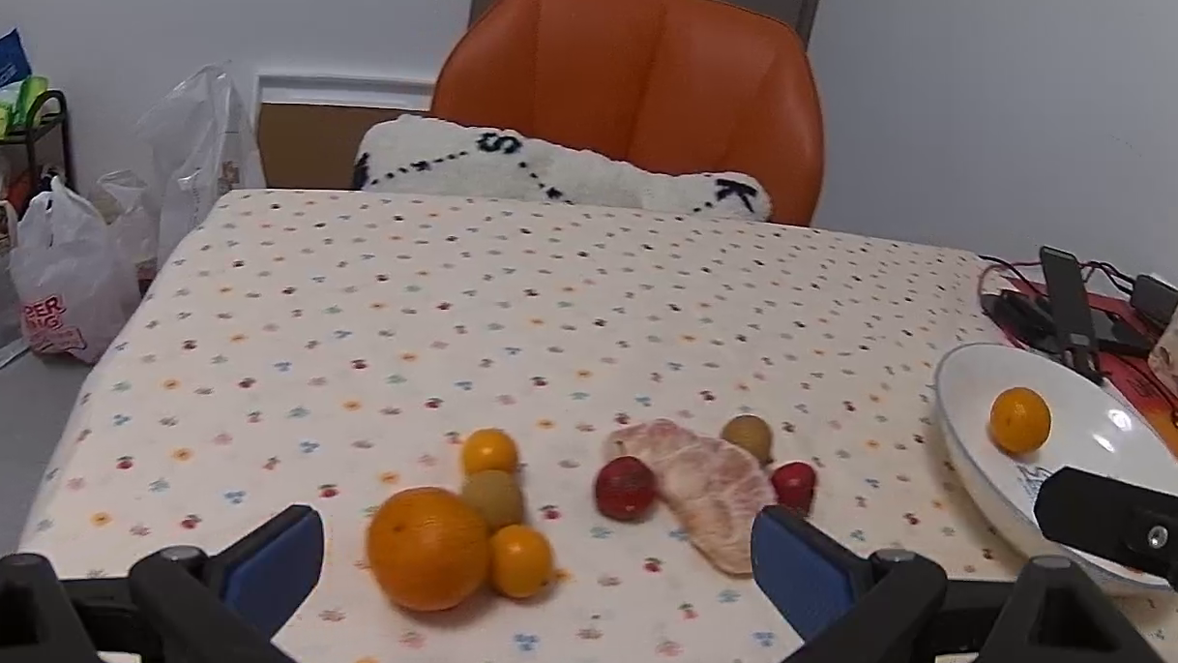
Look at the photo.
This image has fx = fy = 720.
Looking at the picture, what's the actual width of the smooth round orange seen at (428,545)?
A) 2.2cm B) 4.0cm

B

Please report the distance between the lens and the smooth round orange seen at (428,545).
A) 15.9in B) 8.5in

B

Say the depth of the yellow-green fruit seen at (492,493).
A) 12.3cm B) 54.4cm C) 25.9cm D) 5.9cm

C

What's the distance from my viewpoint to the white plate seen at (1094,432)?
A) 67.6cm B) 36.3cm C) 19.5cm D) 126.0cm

B

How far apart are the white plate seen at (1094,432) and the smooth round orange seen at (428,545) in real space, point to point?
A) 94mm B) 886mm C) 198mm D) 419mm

D

